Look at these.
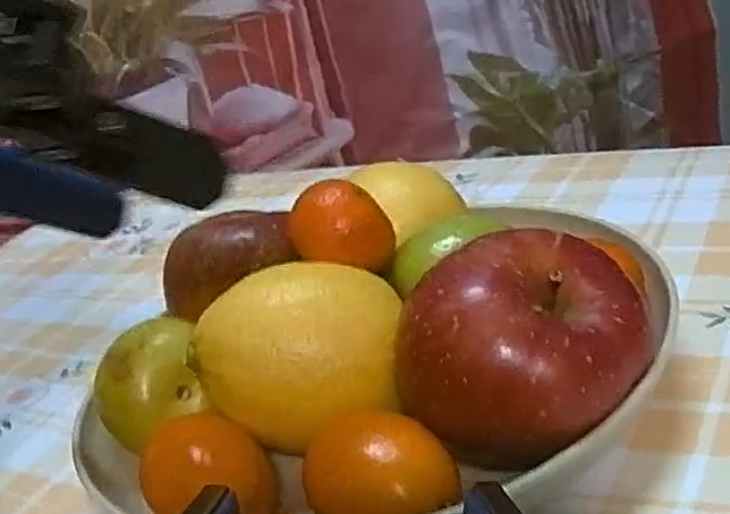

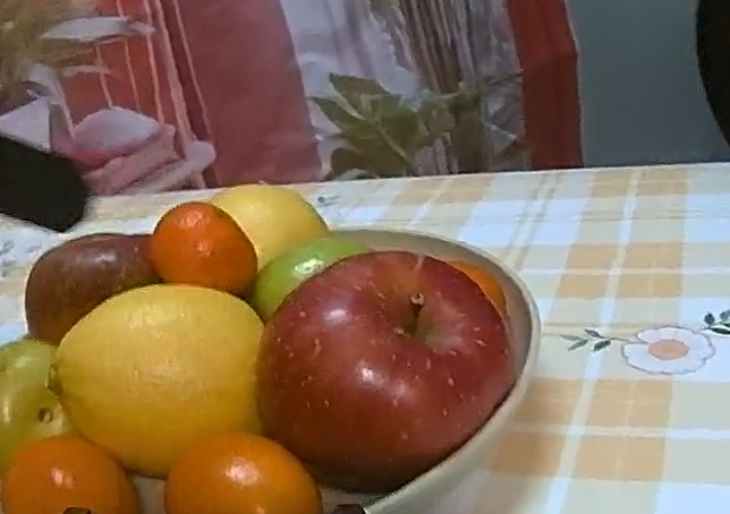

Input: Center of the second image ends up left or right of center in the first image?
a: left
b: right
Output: b: right
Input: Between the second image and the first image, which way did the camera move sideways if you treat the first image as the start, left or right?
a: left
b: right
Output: b: right
